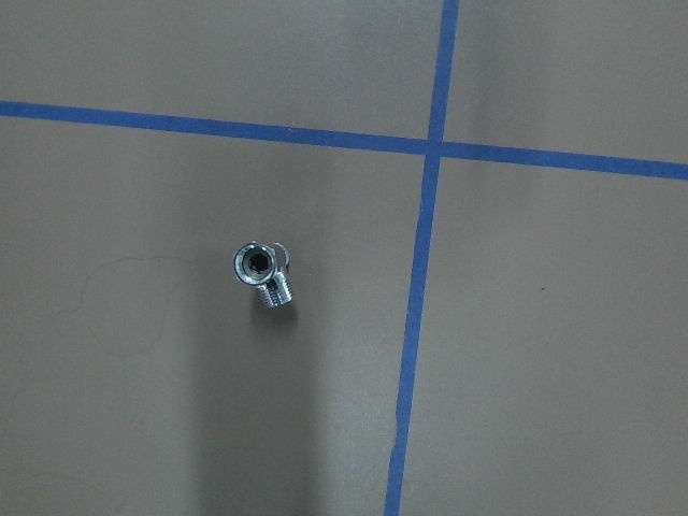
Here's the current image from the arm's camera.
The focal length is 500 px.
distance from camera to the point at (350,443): 0.34 m.
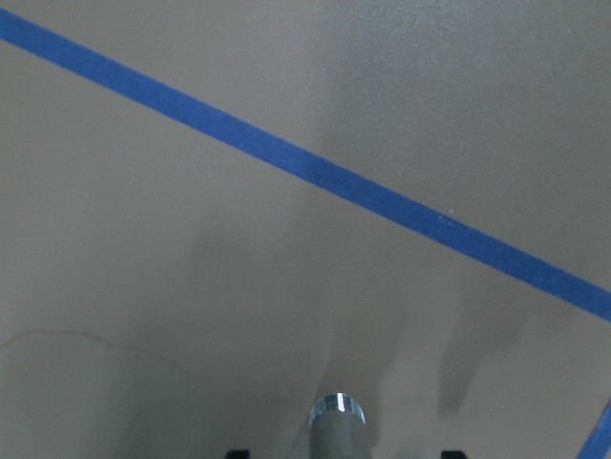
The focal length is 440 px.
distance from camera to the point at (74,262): 0.17 m.
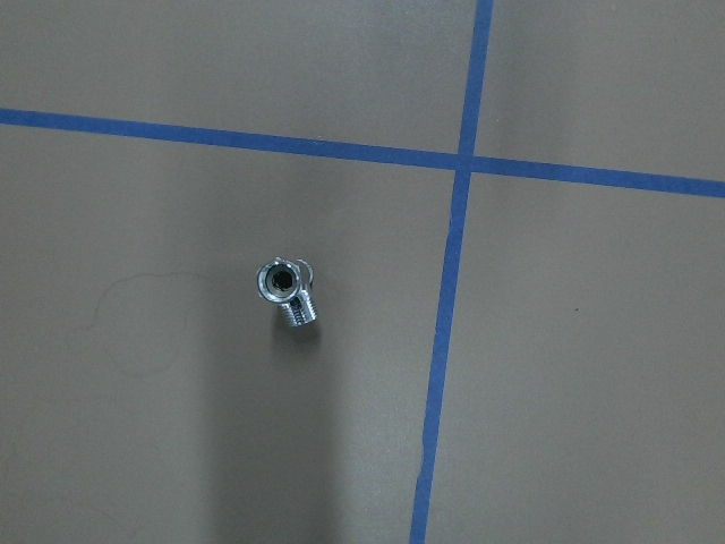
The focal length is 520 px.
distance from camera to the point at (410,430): 0.34 m.
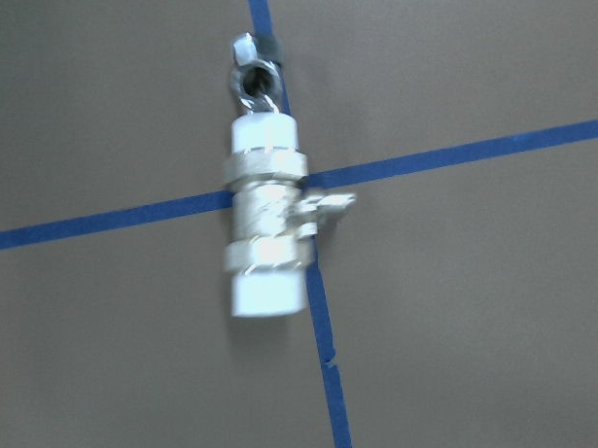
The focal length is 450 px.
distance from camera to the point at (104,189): 0.25 m.
